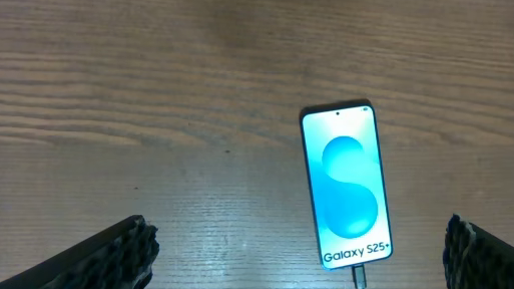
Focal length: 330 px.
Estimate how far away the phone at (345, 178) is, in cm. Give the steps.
True size ≈ 15.9 cm
Edge pixels: (335, 104), (358, 262)
Apparent size = √((358 − 335)² + (262 − 104)²) = 160 px
Depth = focal length × true size ÷ apparent size = 330 × 15.9 ÷ 160 = 32.8 cm
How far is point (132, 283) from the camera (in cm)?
9.2
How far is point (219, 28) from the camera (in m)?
0.310
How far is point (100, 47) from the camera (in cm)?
29.5
